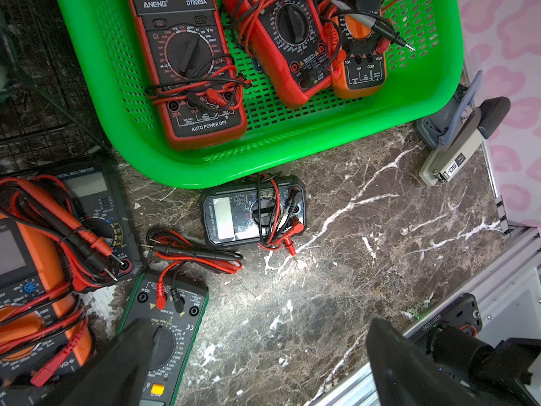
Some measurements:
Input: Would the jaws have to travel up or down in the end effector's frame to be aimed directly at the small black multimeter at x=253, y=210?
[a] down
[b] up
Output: a
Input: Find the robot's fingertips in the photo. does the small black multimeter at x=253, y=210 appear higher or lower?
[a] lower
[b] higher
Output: b
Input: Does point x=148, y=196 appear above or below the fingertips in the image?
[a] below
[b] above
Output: b
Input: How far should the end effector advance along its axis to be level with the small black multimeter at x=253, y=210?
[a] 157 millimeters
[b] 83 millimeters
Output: a
